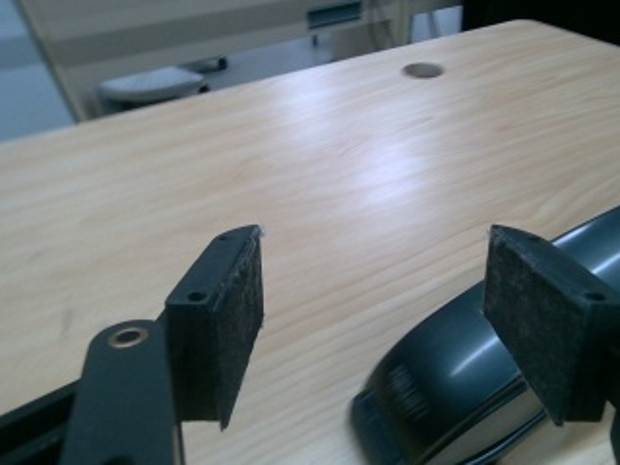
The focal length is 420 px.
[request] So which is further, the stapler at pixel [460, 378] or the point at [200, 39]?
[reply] The point at [200, 39].
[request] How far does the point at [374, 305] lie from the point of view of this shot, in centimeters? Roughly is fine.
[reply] 25 centimeters.
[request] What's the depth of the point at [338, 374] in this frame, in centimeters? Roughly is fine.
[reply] 22 centimeters.
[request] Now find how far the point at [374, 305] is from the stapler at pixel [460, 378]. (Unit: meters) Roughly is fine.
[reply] 0.10 meters.
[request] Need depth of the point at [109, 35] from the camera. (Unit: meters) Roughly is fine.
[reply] 1.25 meters.
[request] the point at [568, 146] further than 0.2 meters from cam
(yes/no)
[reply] Yes.
